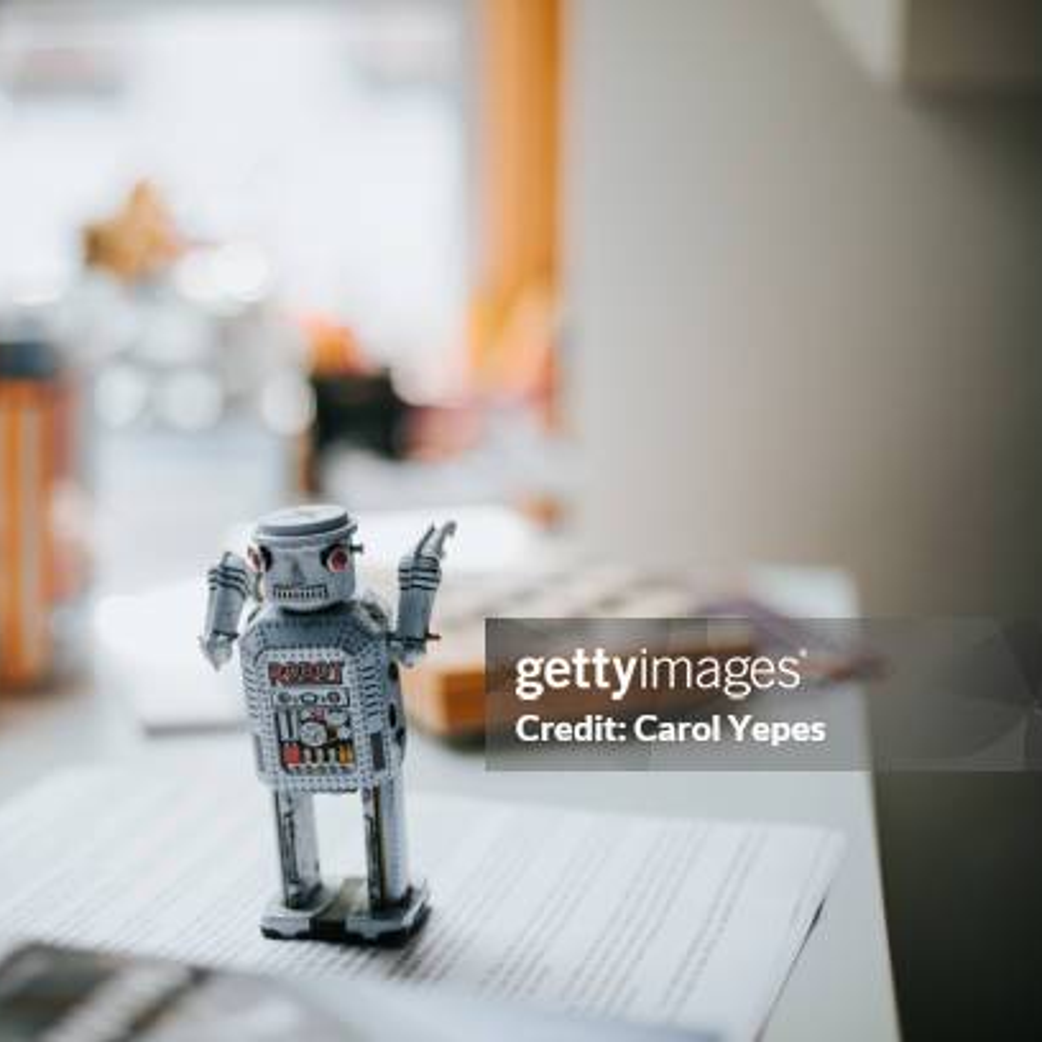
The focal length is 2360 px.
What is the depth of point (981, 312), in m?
1.138
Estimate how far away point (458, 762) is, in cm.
80.4
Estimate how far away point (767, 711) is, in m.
0.835
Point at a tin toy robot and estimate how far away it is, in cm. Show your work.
Location: (328, 706)
Edges: (307, 506), (353, 941)
Size in the image = √((353 − 307)² + (941 − 506)²) = 437 px
Physical size ≈ 11.8 cm
Distance from the camera = focal length × physical size / size in the image = 2360 × 11.8 / 437 = 63.7 cm
